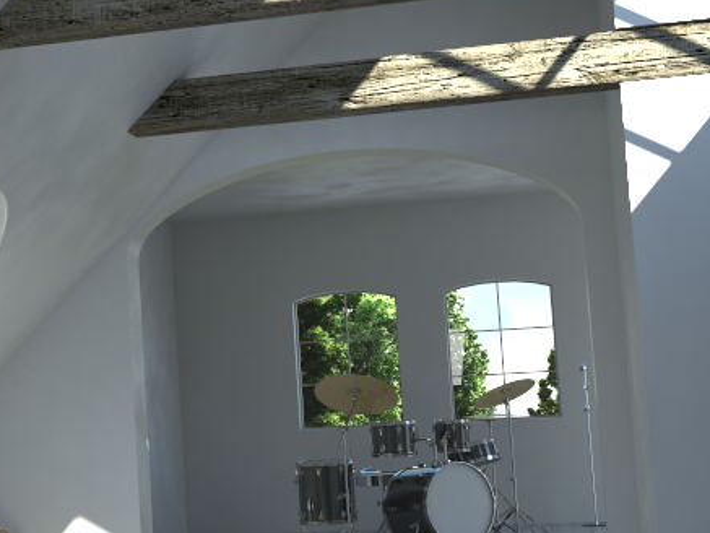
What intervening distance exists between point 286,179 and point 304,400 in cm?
283

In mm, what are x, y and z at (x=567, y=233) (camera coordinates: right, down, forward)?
(1877, -296, 13136)

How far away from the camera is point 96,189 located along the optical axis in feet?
24.1

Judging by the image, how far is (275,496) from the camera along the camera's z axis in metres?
13.3

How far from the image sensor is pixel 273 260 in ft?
44.1

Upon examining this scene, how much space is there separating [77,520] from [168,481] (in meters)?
4.59

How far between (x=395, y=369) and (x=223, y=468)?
1.84m

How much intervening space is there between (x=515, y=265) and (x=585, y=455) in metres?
1.78

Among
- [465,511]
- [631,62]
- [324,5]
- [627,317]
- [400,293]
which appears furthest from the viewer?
[400,293]

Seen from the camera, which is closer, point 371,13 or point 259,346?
point 371,13

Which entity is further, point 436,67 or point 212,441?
point 212,441

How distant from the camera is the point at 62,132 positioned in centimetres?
640

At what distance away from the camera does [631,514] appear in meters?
7.85

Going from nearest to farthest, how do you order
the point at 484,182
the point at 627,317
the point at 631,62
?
the point at 631,62
the point at 627,317
the point at 484,182

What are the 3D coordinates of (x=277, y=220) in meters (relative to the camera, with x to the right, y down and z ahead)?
(-0.73, -0.43, 13.47)

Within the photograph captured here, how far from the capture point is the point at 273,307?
13.4m

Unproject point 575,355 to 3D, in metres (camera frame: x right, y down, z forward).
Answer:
(1.94, 0.78, 13.04)

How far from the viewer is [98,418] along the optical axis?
27.0 ft

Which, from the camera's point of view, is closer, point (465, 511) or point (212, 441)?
point (465, 511)

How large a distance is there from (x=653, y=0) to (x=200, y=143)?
2673 millimetres

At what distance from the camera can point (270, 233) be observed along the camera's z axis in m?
13.5

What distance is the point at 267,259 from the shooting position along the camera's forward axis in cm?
1346

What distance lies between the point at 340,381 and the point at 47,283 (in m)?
3.30
